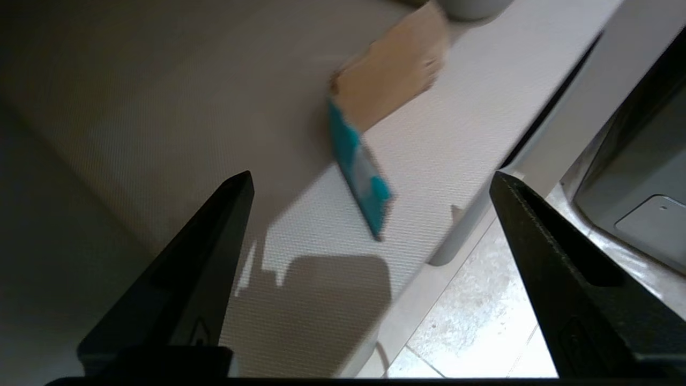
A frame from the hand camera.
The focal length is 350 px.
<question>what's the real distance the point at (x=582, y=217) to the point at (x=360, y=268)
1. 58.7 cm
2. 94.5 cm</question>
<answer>1.</answer>
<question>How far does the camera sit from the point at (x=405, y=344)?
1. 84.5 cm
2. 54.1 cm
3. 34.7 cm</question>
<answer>2.</answer>
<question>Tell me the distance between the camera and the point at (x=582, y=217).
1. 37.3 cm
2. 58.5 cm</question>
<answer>2.</answer>
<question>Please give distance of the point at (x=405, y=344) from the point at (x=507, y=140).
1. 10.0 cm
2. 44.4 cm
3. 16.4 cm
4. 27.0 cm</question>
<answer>2.</answer>
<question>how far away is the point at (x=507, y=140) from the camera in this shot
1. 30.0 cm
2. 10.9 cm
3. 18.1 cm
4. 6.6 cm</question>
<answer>3.</answer>
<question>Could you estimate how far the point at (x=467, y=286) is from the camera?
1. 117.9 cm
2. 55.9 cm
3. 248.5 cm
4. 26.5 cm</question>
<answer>2.</answer>
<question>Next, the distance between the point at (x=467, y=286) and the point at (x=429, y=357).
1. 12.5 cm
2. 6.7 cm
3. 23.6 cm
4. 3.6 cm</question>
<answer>1.</answer>
